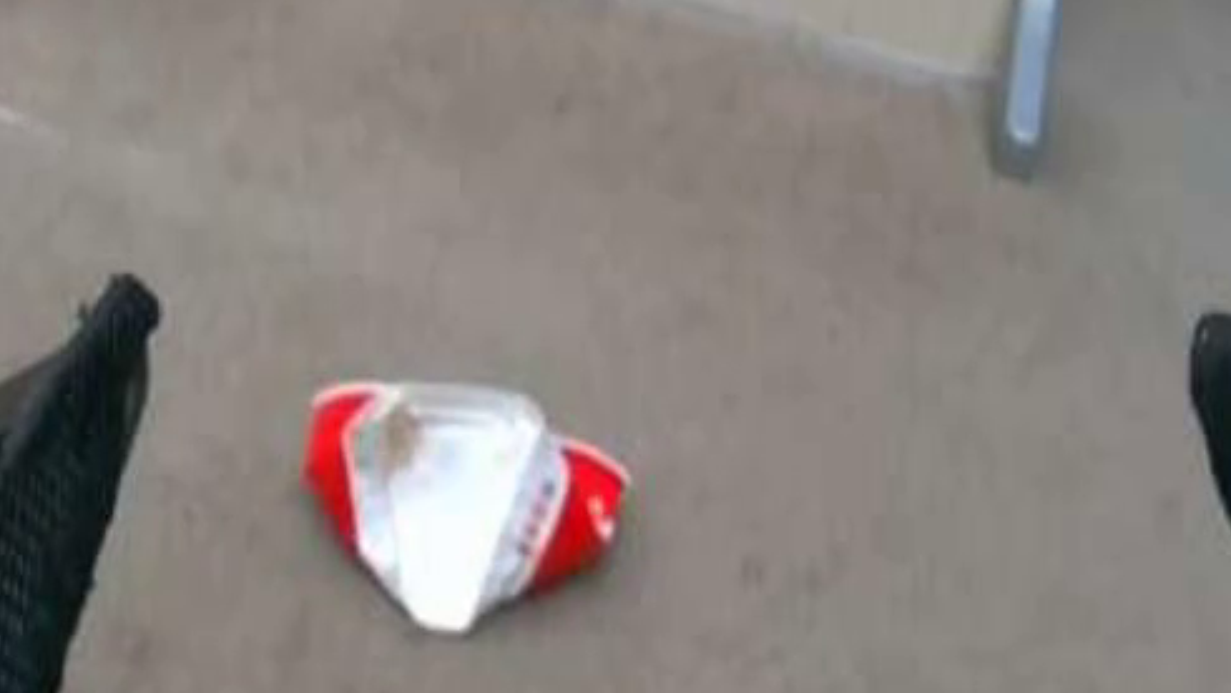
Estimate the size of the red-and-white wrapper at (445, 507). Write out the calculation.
True size: about 14.6 cm
Edge pixels: (323, 504), (620, 513)
Apparent size = sqrt((620 - 323)^2 + (513 - 504)^2) = 297 px
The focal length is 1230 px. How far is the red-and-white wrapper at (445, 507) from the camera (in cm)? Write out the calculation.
Depth = focal length * true size / apparent size = 1230 * 14.6 / 297 = 60.5 cm
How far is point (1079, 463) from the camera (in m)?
0.752
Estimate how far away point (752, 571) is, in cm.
63.7
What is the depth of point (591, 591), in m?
0.607
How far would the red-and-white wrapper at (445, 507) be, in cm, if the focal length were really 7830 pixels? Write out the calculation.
Depth = focal length * true size / apparent size = 7830 * 14.6 / 297 = 384.9 cm
